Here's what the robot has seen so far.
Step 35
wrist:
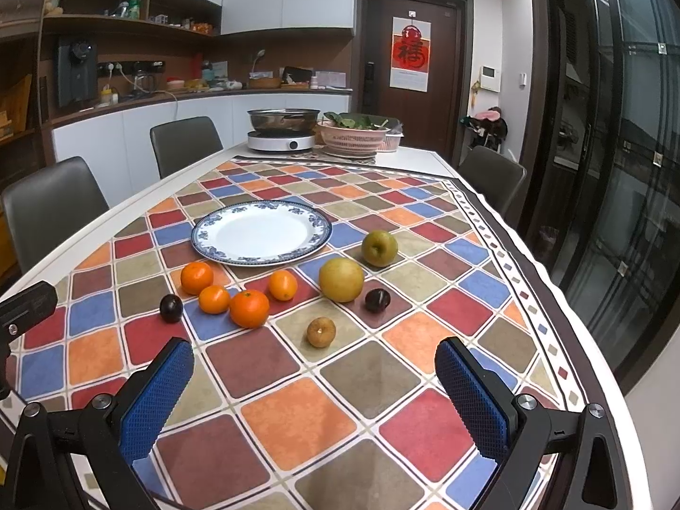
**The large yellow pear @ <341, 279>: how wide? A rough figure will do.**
5cm

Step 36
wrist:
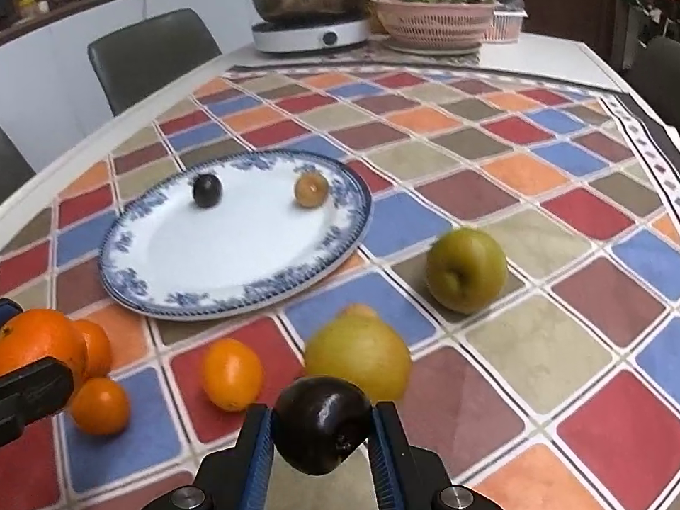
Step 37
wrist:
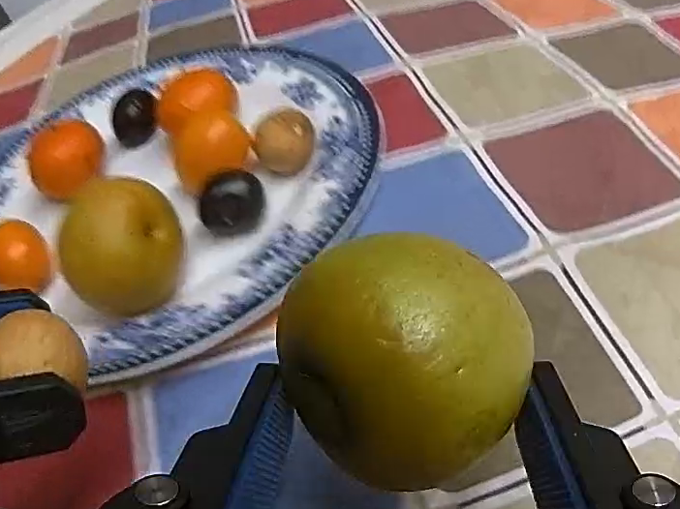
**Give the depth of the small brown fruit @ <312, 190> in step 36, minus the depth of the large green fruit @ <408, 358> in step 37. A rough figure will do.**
24cm

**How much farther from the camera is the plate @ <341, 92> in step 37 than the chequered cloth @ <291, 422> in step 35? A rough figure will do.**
8cm

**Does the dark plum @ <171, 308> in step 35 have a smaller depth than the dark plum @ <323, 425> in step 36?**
no

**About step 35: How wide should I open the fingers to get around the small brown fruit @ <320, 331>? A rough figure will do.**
3cm

